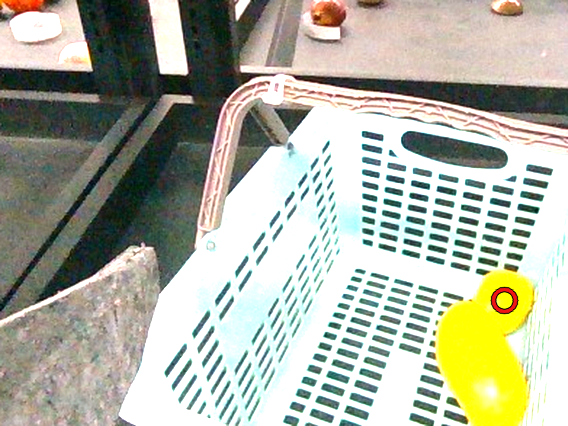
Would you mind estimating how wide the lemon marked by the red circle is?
Approximately 5.6 cm.

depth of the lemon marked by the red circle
Approximately 56.7 cm.

